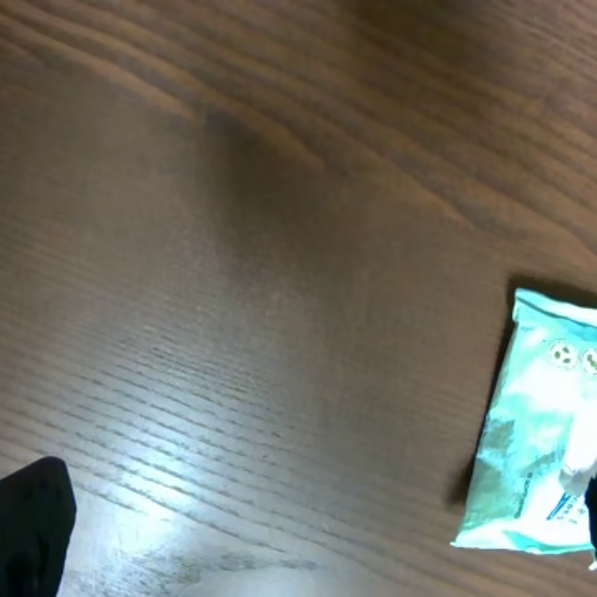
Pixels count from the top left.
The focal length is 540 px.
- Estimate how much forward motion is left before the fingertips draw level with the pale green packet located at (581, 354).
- 13.8 centimeters.
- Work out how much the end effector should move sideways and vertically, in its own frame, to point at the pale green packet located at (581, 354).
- Right 11.6 centimeters / down 5.7 centimeters.
